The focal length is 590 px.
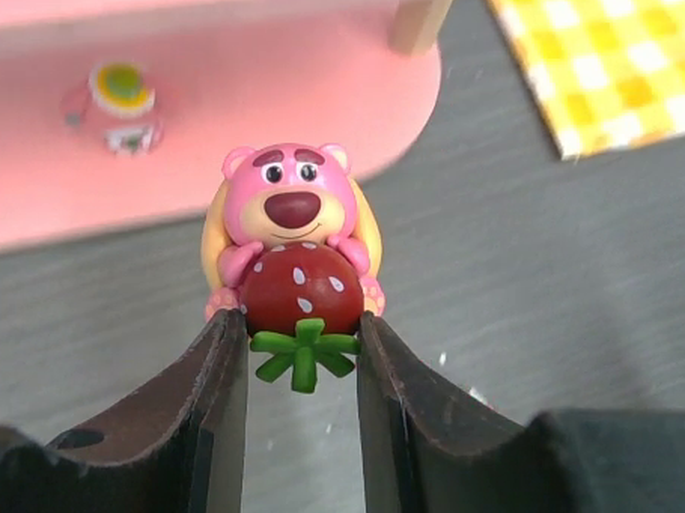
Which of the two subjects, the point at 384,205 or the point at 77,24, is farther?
the point at 384,205

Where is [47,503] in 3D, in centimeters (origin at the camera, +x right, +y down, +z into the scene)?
(-2.0, 1.6, 3.8)

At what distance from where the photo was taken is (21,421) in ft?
1.035

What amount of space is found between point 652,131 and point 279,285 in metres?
0.378

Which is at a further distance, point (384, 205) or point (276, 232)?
point (384, 205)

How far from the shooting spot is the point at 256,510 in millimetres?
320

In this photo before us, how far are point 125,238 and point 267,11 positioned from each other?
202 millimetres

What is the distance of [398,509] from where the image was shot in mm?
69

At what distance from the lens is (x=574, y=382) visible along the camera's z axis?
367 millimetres

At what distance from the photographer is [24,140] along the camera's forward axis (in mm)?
333

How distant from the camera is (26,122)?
1.104 ft

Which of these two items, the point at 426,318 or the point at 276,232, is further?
the point at 426,318

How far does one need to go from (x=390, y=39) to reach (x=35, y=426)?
0.316 meters

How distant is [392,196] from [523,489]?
353 mm

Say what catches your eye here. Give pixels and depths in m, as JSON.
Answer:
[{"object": "pink strawberry bear", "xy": [289, 214], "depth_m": 0.144}]

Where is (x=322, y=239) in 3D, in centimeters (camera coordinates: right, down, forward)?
(-0.5, -0.4, 15.0)

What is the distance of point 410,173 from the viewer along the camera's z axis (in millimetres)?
394

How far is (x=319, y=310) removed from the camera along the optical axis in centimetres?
13.6
